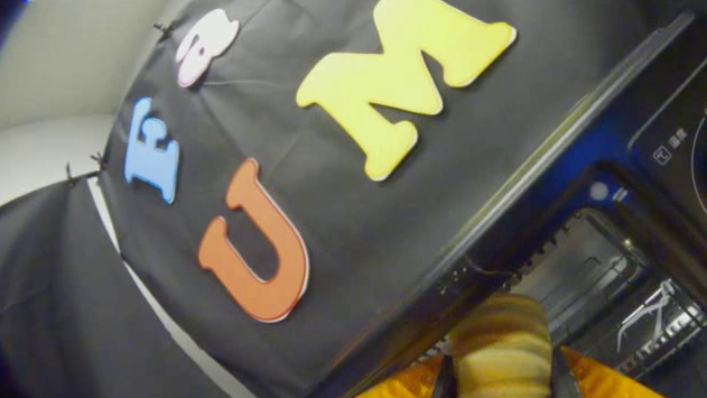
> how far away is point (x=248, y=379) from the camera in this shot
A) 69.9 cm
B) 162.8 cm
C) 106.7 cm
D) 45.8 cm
A
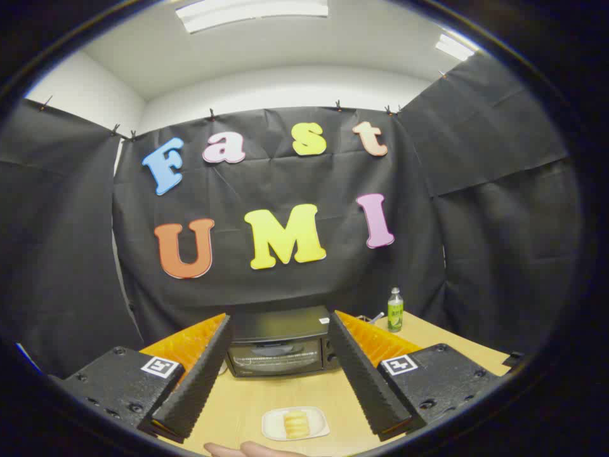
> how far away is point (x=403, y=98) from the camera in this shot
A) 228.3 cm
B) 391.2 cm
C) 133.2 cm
C
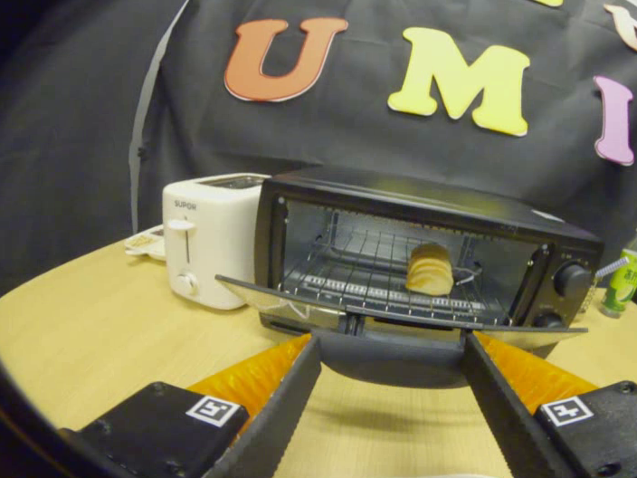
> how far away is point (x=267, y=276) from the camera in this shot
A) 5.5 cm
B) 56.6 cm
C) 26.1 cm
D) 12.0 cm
C
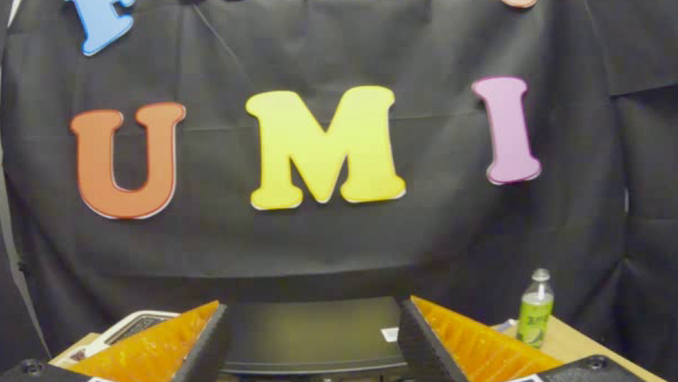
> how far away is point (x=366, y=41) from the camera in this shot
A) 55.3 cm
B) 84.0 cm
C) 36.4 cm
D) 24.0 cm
B
